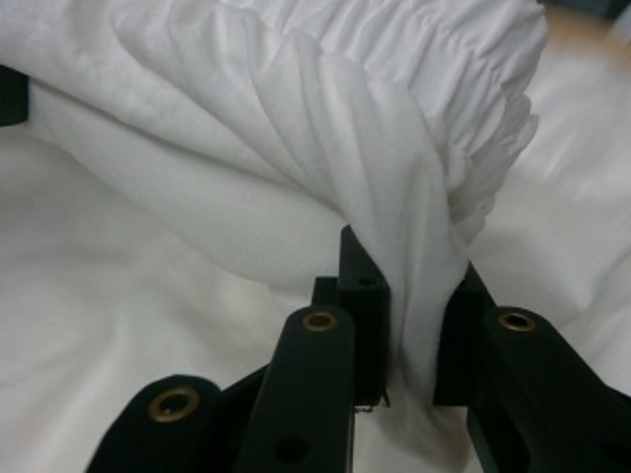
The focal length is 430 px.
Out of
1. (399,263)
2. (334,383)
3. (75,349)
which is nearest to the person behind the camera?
(334,383)

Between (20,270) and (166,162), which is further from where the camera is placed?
(20,270)

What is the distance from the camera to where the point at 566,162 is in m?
0.24

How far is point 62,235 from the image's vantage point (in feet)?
0.83

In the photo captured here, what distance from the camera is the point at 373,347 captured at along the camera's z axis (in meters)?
0.08

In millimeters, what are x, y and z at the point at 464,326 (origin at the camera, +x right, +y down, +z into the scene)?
(27, 16, 76)

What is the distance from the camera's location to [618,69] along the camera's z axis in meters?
0.28

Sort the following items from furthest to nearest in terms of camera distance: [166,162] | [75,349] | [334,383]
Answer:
[75,349] > [166,162] > [334,383]

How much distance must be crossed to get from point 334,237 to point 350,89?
37mm

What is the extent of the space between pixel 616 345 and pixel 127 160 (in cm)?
20.2

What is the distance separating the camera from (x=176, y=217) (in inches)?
5.19

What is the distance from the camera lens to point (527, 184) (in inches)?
9.07

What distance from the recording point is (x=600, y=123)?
0.825ft

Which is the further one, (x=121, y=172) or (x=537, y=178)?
(x=537, y=178)

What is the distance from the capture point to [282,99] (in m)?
0.09

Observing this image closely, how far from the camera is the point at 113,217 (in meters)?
0.25

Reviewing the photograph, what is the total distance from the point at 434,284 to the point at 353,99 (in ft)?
0.12

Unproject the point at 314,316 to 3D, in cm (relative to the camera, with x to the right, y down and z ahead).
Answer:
(0.0, 1.3, 7.0)

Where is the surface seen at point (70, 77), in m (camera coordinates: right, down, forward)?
(-0.063, -0.041, 0.115)

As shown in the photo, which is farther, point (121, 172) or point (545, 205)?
point (545, 205)

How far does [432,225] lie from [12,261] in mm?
254

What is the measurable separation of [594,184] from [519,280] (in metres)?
0.08

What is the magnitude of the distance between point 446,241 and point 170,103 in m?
0.07
